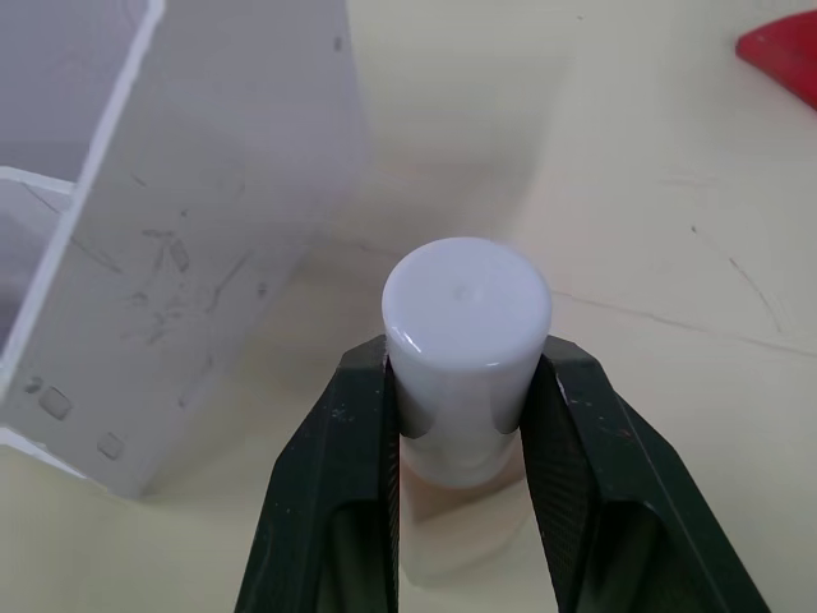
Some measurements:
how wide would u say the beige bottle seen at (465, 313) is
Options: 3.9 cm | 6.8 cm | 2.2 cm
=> 2.2 cm
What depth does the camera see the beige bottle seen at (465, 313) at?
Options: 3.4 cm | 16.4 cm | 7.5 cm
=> 7.5 cm
